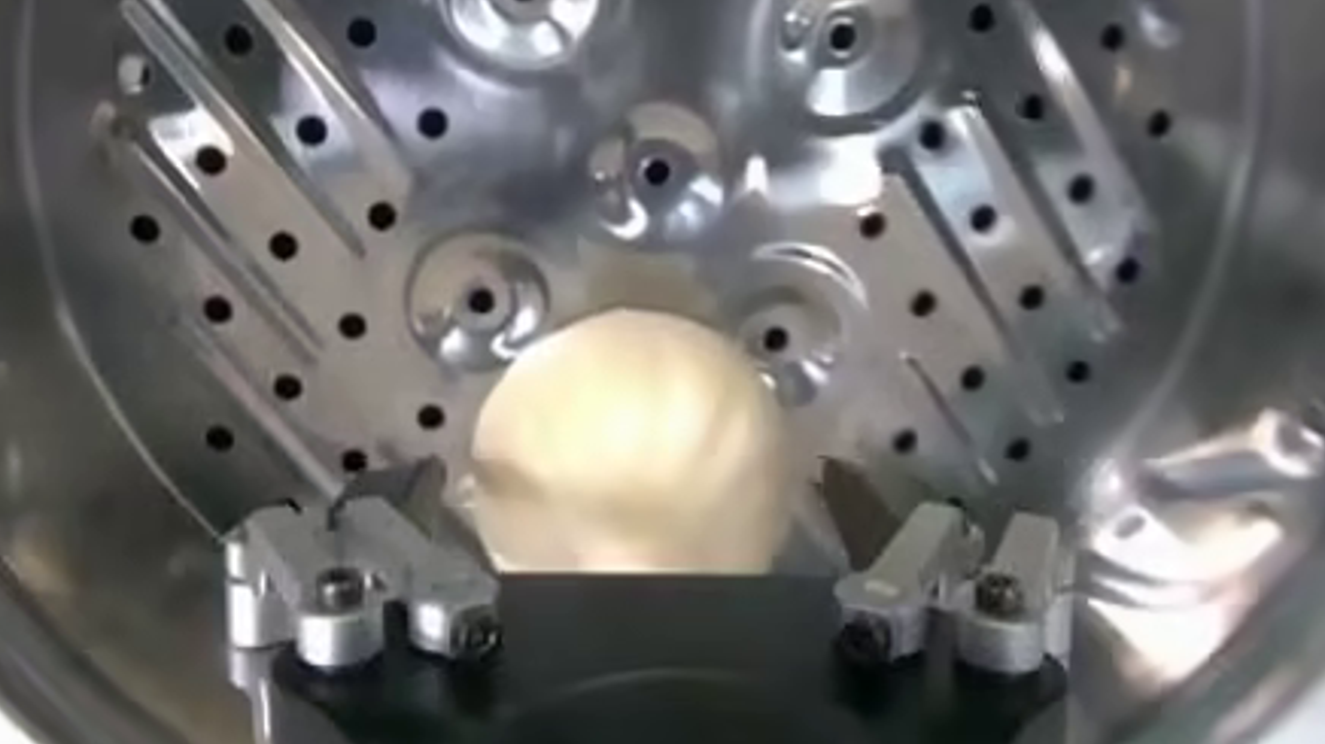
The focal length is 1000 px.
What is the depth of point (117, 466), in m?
0.226
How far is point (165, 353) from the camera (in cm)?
23.4
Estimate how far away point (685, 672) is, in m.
0.142
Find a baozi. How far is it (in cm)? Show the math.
Location: (624, 441)
Edge pixels: (472, 441), (785, 441)
Span in the image = 785 - 472 = 313 px
True span ≈ 7.4 cm
Depth = focal length * true span / span in the image = 1000 * 7.4 / 313 = 23.6 cm
